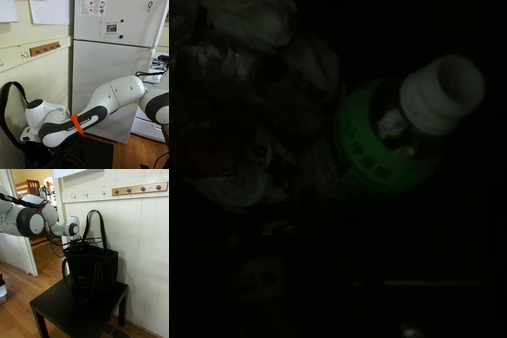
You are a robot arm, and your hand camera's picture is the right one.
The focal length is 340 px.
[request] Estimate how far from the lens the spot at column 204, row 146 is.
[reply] 26.8 cm.
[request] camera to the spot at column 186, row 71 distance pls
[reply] 25.4 cm.
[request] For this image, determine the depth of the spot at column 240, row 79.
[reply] 26.4 cm.
